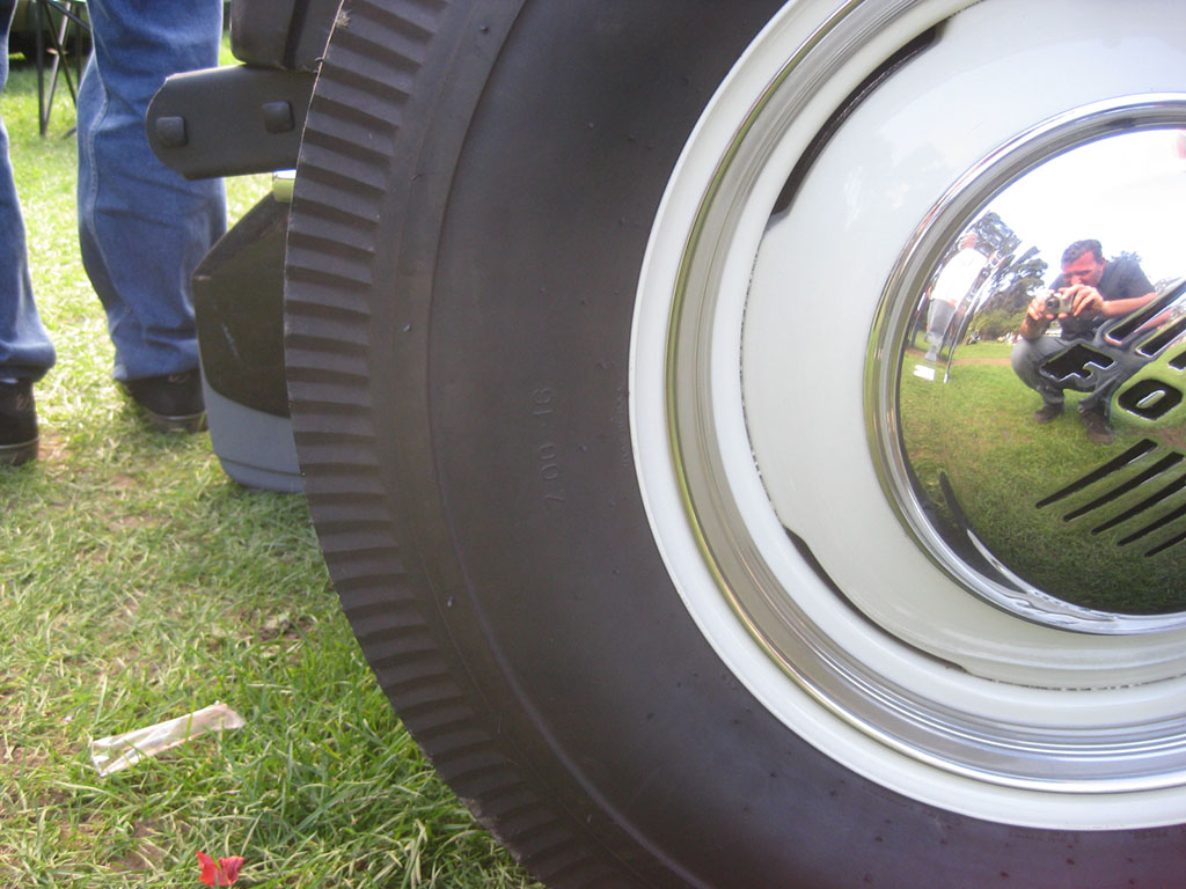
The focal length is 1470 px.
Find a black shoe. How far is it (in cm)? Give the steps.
Location: (170, 401)
Endpoints: (125, 383), (205, 414)
Span in pixels = sqrt((205 - 125)^2 + (414 - 383)^2) = 86 px
Physical span: about 20.0 cm
Distance = focal length * physical span / span in pixels = 1470 * 20.0 / 86 = 341.9 cm
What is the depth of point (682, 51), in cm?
158.5
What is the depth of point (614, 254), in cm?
163.0
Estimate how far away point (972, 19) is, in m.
1.675
